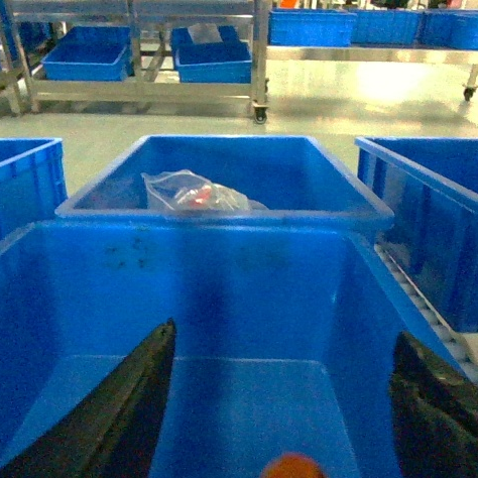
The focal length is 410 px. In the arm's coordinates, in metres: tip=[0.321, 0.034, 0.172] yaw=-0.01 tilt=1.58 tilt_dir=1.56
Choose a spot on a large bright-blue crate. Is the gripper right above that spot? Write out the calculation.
Large bright-blue crate: pixel (73, 276)
Going straight down, the gripper lands: below the picture
Gap right in the picture ≈ -0.174 m
Gap up in the picture ≈ 0.262 m
Picture right, in the arm's axes = (cos(yaw), sin(yaw)) = (cos(-0.01), sin(-0.01)) = (1.000, -0.010)
Picture up, in the arm's axes = (-sin(yaw), cos(yaw)) = (0.010, 1.000)
Move = gap right · picture right + gap up · picture up = -0.174 · (1.000, -0.010) + 0.262 · (0.010, 1.000) = (-0.171, 0.264) m
Target = tip + move = (0.321, 0.034) + (-0.171, 0.264) = (0.150, 0.298) m
Length of the move = √((-0.171)² + 0.264²) = 0.315 m
Lined up (within 0.02 m)? 0.315 ≥ 0.02, so no
